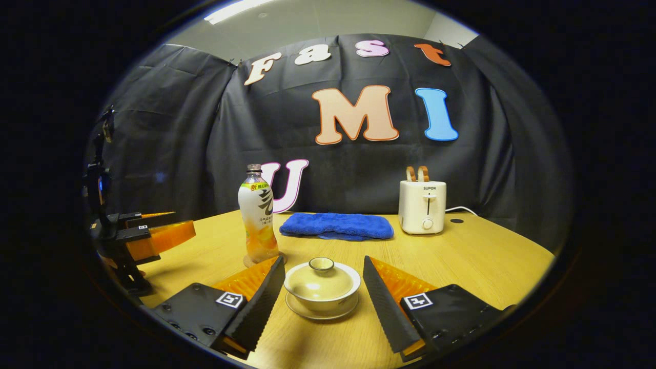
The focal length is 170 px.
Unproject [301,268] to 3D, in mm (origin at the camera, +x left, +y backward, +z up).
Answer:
(34, -176, -110)

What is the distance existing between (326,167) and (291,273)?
65.2 centimetres

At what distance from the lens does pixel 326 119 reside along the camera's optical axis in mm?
715

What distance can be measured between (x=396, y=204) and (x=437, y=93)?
0.674 m

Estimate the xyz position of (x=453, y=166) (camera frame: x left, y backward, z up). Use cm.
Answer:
(-57.0, -59.0, 11.6)

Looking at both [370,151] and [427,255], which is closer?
[427,255]

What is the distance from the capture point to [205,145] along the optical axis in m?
0.774

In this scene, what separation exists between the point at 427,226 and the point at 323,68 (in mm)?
986

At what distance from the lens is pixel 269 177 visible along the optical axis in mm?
848

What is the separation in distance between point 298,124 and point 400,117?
0.507m

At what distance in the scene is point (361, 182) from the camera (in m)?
0.747

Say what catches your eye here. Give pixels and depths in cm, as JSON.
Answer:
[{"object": "lidded teacup", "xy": [321, 283], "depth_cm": 15.2}]

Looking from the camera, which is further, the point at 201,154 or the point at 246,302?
the point at 201,154

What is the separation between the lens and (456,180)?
593 mm

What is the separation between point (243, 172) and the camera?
2.911 ft

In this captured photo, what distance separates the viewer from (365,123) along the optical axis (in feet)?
2.239

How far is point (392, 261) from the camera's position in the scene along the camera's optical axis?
307 millimetres

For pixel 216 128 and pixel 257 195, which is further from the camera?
pixel 216 128
